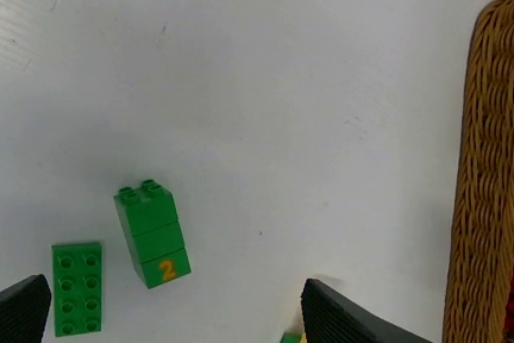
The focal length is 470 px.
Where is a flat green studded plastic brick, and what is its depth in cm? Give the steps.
Location: (76, 287)
Opposite edges: (77, 243), (77, 334)
Size in the image = 334 - 243 = 91 px
Actual size ≈ 6.3 cm
Depth = focal length * actual size / size in the image = 470 * 6.3 / 91 = 32.5 cm
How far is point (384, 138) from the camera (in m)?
0.382
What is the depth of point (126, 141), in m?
0.299
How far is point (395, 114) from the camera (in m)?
0.378
